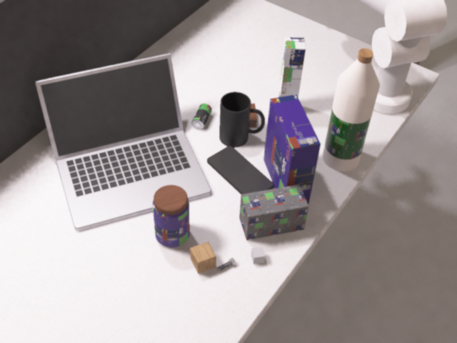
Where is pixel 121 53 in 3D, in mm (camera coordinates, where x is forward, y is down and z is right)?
(1703, -306, -280)

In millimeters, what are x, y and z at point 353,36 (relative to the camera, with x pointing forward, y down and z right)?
(3203, -659, 613)

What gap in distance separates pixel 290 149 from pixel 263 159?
22.3 cm

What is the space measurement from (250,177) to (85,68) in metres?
0.495

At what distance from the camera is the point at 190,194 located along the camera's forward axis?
144.5 cm

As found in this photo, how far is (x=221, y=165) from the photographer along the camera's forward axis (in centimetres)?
151.1

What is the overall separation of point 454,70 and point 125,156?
2.063 metres

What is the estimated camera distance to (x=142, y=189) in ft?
4.762

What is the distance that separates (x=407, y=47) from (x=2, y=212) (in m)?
0.985

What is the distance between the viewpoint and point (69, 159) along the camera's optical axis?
1.502 meters

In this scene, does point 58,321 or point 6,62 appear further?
point 6,62

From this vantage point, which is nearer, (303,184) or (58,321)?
(58,321)

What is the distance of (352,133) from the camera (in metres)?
1.430

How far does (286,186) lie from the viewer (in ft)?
4.542

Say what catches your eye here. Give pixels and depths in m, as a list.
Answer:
- phone (238,171): 1.500 m
- box (273,211): 1.333 m

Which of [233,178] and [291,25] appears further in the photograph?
[291,25]

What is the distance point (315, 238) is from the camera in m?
1.394

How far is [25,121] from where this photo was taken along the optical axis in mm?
1508
